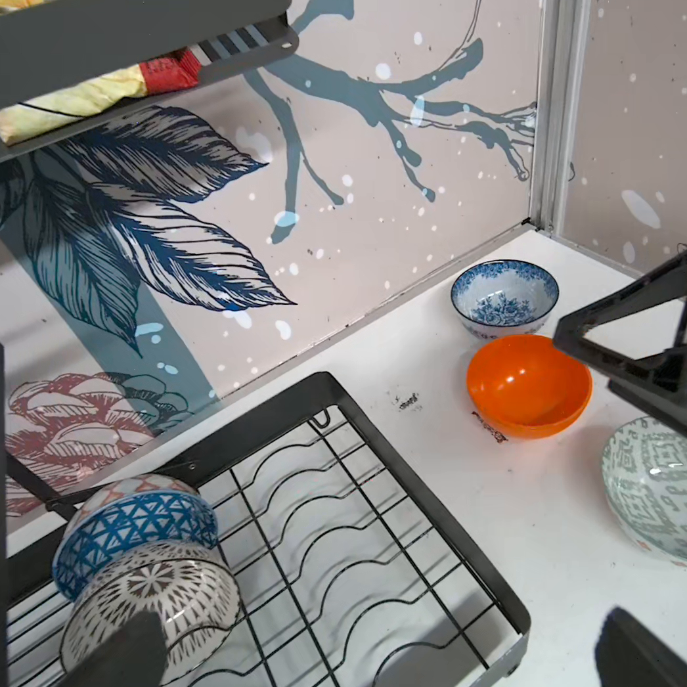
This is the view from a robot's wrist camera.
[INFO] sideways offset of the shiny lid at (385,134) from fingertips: not in the image
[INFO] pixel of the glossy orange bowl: (530,387)
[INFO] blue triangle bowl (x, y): (137,531)
